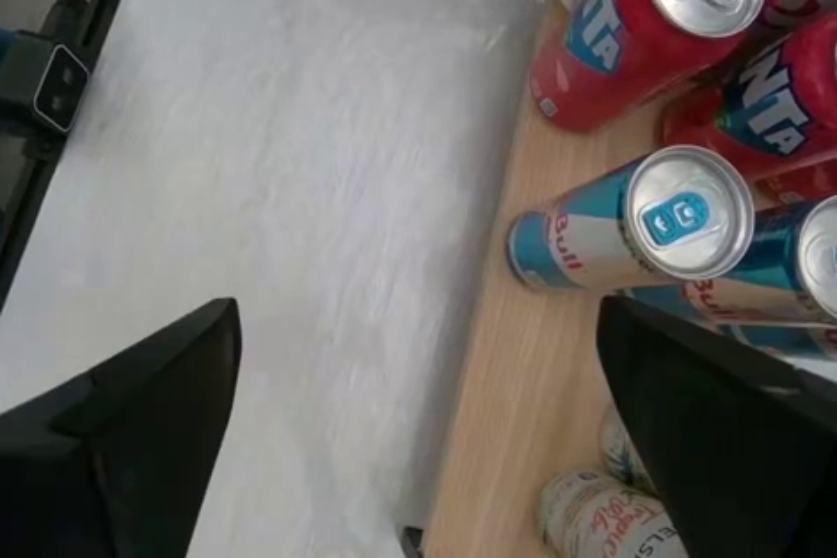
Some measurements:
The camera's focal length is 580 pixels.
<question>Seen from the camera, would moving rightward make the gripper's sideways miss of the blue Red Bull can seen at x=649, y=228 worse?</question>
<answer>No</answer>
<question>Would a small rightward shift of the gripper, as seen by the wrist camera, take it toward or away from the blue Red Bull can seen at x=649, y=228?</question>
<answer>Toward</answer>
